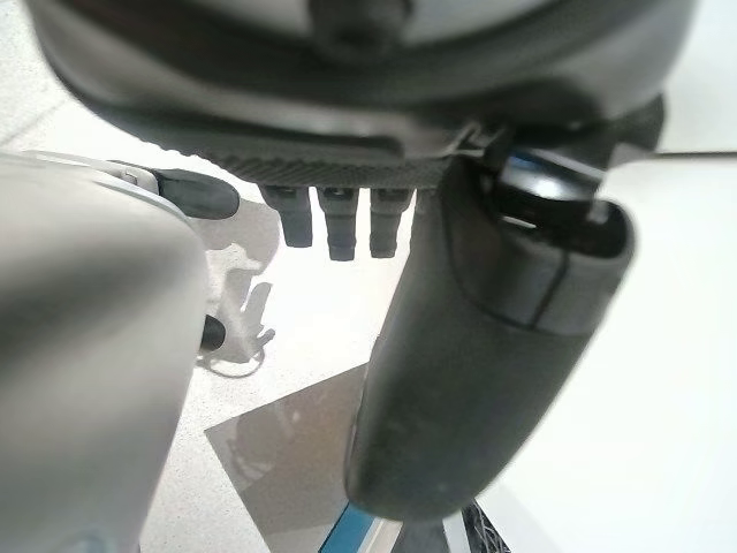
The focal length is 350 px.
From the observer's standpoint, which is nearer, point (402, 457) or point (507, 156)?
point (507, 156)

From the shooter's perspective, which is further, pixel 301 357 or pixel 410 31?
pixel 301 357

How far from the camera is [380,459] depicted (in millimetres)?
73

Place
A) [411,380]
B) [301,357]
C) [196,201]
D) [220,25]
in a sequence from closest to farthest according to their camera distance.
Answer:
1. [220,25]
2. [411,380]
3. [196,201]
4. [301,357]

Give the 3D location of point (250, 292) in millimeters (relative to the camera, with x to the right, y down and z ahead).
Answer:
(-247, -1, 645)

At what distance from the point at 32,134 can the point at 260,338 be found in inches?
17.67

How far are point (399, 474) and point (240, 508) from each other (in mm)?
835

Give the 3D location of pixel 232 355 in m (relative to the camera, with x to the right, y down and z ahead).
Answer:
(-0.288, 0.118, 0.665)

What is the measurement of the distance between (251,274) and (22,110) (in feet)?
1.255

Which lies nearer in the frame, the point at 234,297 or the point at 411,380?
the point at 411,380

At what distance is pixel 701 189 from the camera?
0.181 m

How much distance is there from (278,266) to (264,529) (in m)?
0.542

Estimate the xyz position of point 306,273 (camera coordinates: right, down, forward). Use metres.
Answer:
(-0.150, -0.036, 0.675)

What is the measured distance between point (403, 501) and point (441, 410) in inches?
1.32

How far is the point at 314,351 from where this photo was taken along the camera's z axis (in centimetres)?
73.1

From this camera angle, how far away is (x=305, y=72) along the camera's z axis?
44 mm

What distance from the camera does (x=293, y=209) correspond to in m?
0.103

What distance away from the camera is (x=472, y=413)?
0.191ft

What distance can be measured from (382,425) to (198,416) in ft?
2.384

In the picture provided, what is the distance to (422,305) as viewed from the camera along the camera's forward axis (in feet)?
0.178

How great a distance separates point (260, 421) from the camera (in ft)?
2.281

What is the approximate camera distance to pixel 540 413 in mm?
59

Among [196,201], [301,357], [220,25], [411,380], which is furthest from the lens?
[301,357]
